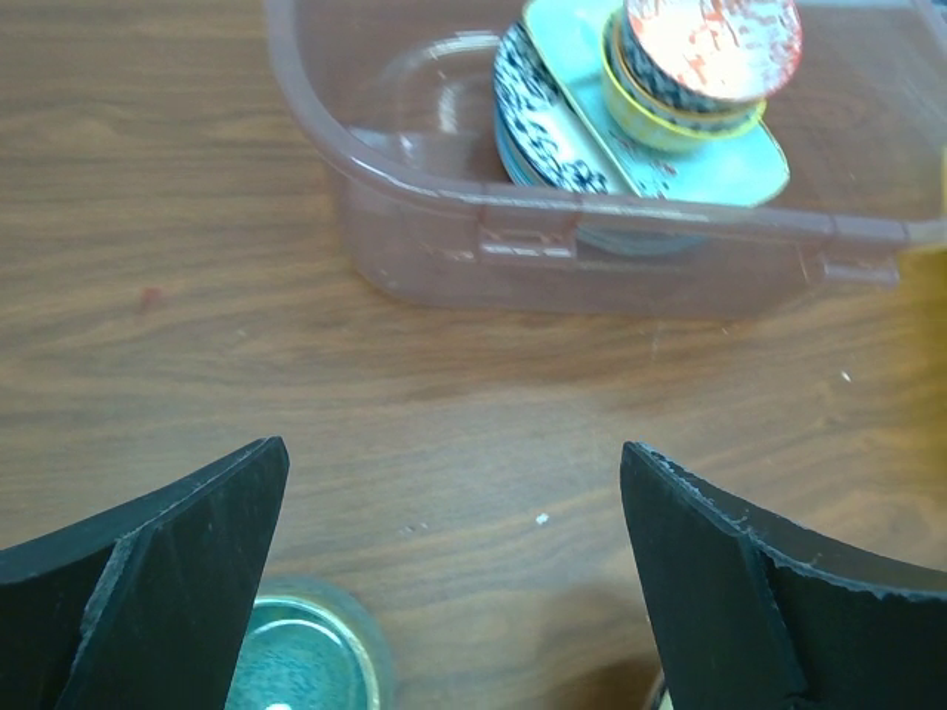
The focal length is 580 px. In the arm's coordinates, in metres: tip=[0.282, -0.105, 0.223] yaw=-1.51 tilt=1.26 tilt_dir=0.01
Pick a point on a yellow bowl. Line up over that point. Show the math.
Yellow bowl: pixel (648, 129)
Spot straight below the gripper: (403, 544)
Gap right in the image ≈ 0.140 m
Gap up in the image ≈ 0.253 m
Image right, in the arm's axes = (cos(yaw), sin(yaw)) = (cos(-1.51), sin(-1.51)) = (0.061, -0.998)
Image up, in the arm's axes = (-sin(yaw), cos(yaw)) = (0.998, 0.061)
Move = gap right × image right + gap up × image up = 0.140 × (0.061, -0.998) + 0.253 × (0.998, 0.061) = (0.261, -0.124) m
Goal = tip + move = (0.282, -0.105) + (0.261, -0.124) = (0.543, -0.229) m
Distance to move = √(0.261² + (-0.124)²) = 0.289 m
Lined up before the move (within 0.02 m)? 0.289 ≥ 0.02, so no
